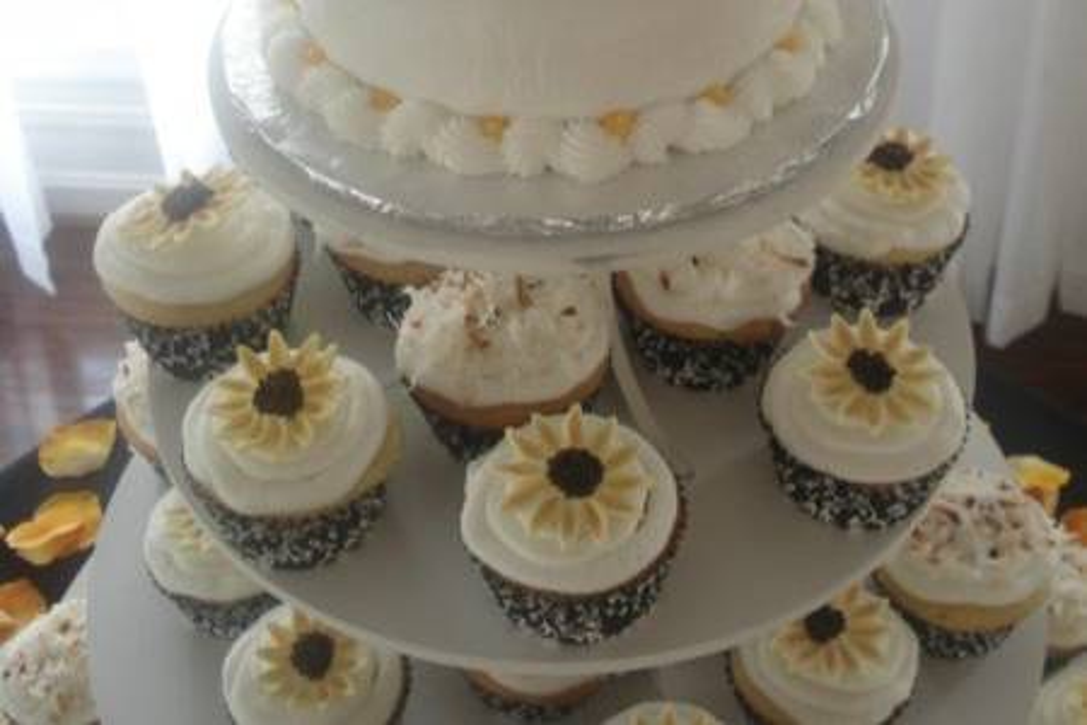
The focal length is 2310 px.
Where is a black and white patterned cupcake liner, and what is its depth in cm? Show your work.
Position in the image: (588, 607)
Edge pixels: (510, 619), (667, 573)
Size in the image = √((667 − 510)² + (619 − 573)²) = 164 px
Actual size ≈ 5.3 cm
Depth = focal length × actual size ÷ size in the image = 2310 × 5.3 ÷ 164 = 74.7 cm
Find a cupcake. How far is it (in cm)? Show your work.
Position in the image: (573, 525)
Edge pixels: (551, 416), (595, 641)
Size in the image = √((595 − 551)² + (641 − 416)²) = 229 px
Actual size ≈ 7.4 cm
Depth = focal length × actual size ÷ size in the image = 2310 × 7.4 ÷ 229 = 74.6 cm
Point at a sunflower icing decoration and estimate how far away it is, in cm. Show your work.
Position in the image: (573, 479)
Edge pixels: (510, 453), (643, 508)
Size in the image = √((643 − 510)² + (508 − 453)²) = 144 px
Actual size ≈ 4.7 cm
Depth = focal length × actual size ÷ size in the image = 2310 × 4.7 ÷ 144 = 75.4 cm
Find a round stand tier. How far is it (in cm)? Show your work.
Position in the image: (689, 595)
Edge pixels: (204, 515), (994, 457)
Size in the image = √((994 − 204)² + (515 − 457)²) = 792 px
Actual size ≈ 26.6 cm
Depth = focal length × actual size ÷ size in the image = 2310 × 26.6 ÷ 792 = 77.6 cm
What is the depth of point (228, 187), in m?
0.894
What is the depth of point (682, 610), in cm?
75.6
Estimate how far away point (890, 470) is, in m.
0.784
